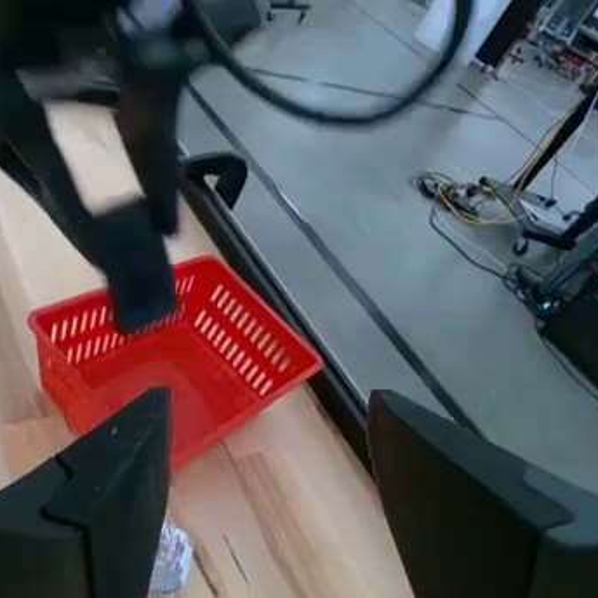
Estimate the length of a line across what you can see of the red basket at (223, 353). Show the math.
Actual span ~ 15.0 cm
Edge pixels: (65, 417), (251, 291)
Span in the image = sqrt((251 - 65)**2 + (417 - 291)**2) = 225 px
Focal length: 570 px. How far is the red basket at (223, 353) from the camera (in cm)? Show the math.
Depth = focal length * actual span / span in the image = 570 * 15.0 / 225 = 38.0 cm
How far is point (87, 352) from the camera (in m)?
0.36
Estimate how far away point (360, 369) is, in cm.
191.1
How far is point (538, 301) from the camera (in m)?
2.73
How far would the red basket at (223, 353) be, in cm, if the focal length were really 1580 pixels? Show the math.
Depth = focal length * actual span / span in the image = 1580 * 15.0 / 225 = 105.3 cm
